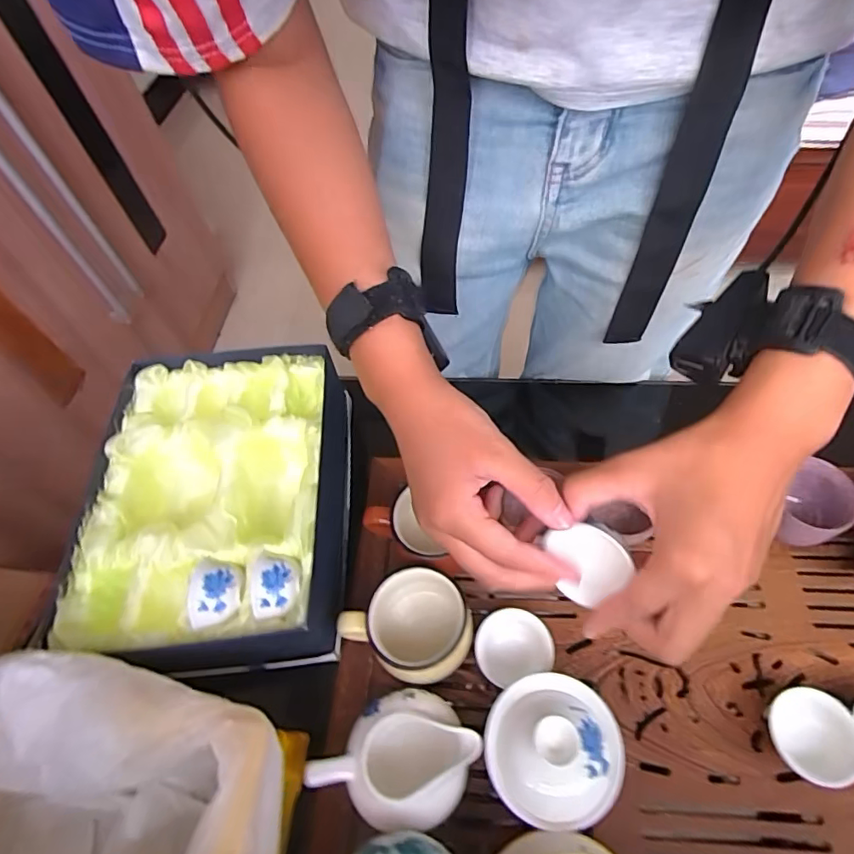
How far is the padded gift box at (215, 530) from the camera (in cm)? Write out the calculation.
Edge pixels: (195, 358), (195, 676)
Physical size: about 26.6 cm
Apparent size = 676 - 358 = 318 px
Focal length: about 520 px
Depth = focal length * physical size / apparent size = 520 * 26.6 / 318 = 43.5 cm
